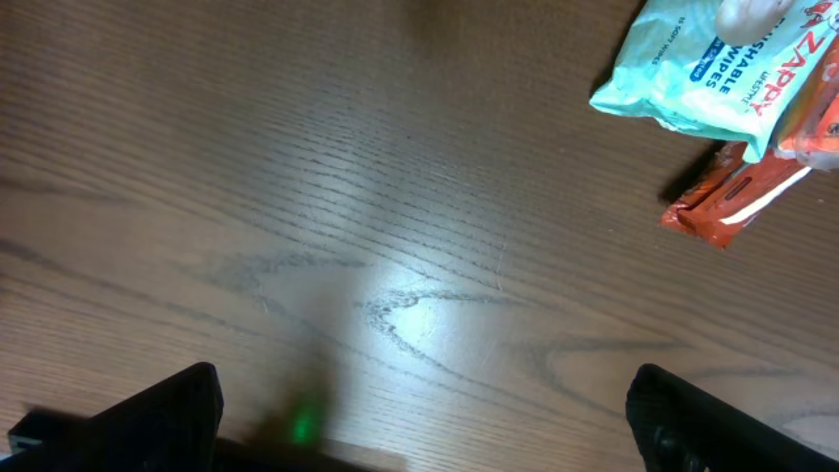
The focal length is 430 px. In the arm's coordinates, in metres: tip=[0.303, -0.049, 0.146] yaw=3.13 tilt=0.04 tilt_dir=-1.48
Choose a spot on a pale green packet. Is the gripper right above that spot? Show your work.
Pale green packet: at (712, 87)
Where the gripper would land: (423, 182)
Gap right in the image ≈ 0.126 m
Gap up in the image ≈ 0.055 m
Image right, in the arm's axes = (cos(yaw), sin(yaw)) = (cos(3.13), sin(3.13)) = (-1.000, 0.012)
Image up, in the arm's axes = (-sin(yaw), cos(yaw)) = (-0.012, -1.000)
Move = gap right · image right + gap up · image up = 0.126 · (-1.000, 0.012) + 0.055 · (-0.012, -1.000) = (-0.127, -0.053) m
New position = tip + move = (0.303, -0.049) + (-0.127, -0.053) = (0.176, -0.102) m
Distance to move = √((-0.127)² + (-0.053)²) = 0.138 m
Lined up (within 0.02 m)? 0.138 ≥ 0.02, so no
